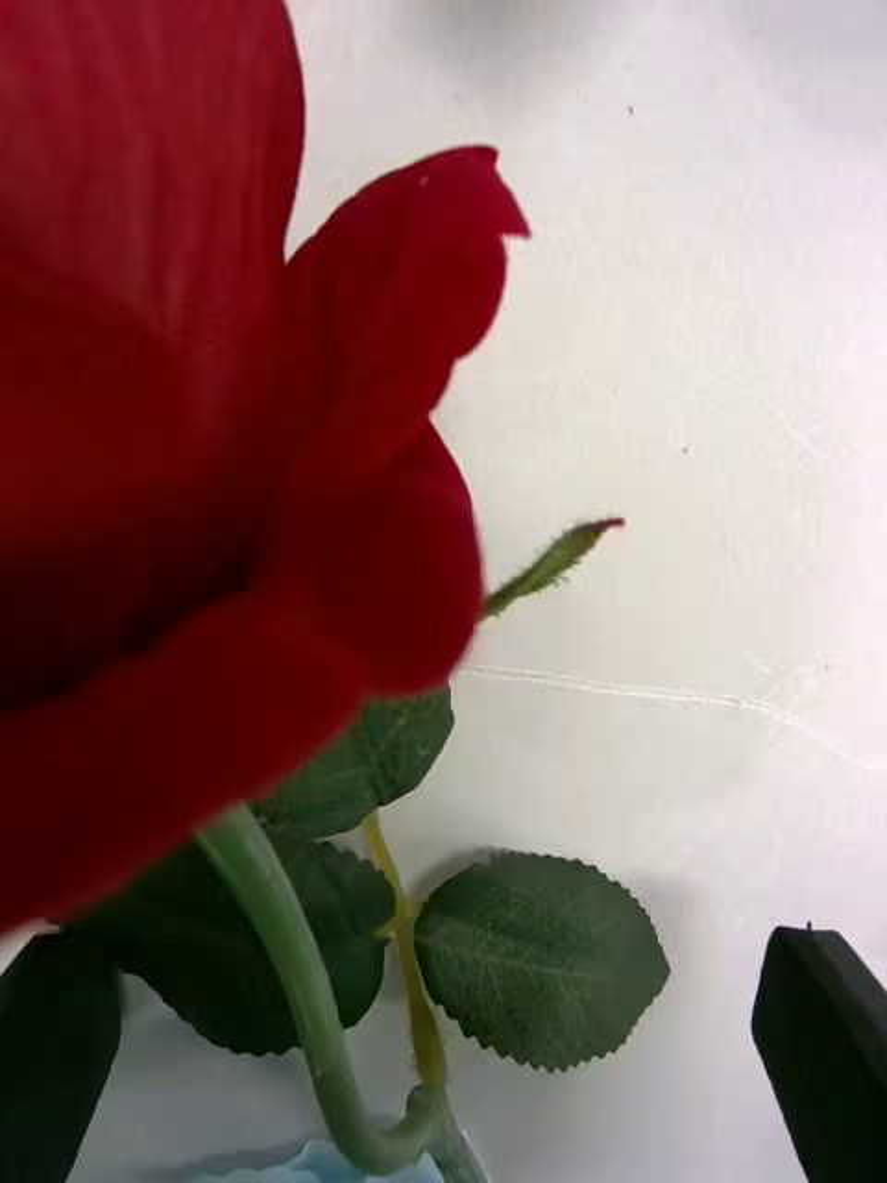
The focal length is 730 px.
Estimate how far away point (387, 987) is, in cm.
12.0
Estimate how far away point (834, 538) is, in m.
0.128
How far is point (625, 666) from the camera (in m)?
0.120
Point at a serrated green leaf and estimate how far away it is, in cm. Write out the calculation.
Location: (540, 958)
Edges: (475, 1040), (598, 869)
Apparent span = sqrt((598 - 475)^2 + (1040 - 869)^2) = 211 px
Actual span ≈ 3.5 cm
Depth = focal length * actual span / apparent span = 730 * 3.5 / 211 = 12.1 cm
